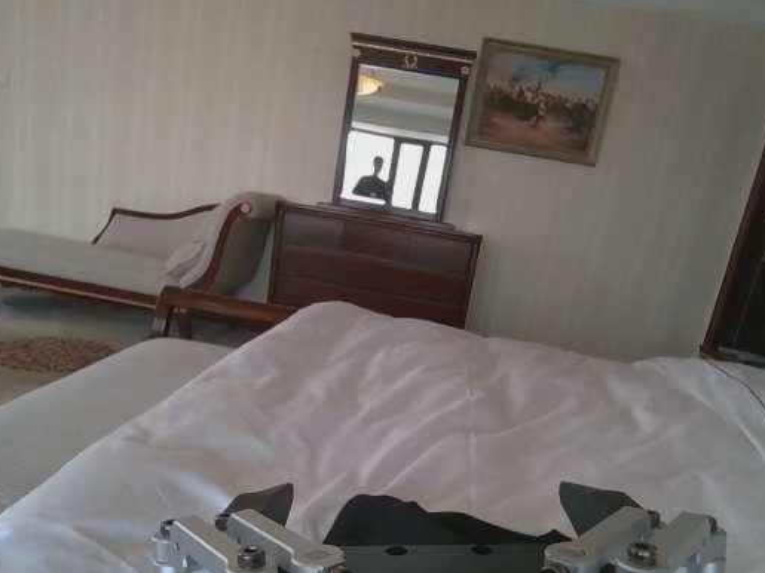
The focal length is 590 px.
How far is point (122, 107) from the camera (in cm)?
356.7
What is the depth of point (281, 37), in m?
3.407
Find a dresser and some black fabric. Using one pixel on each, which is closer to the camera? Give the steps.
Dresser: at (382, 263), depth ≈ 323.2 cm
Black fabric: at (369, 520), depth ≈ 58.9 cm
Compare the depths: 58.9 < 323.2
Answer: black fabric
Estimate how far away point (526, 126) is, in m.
3.429
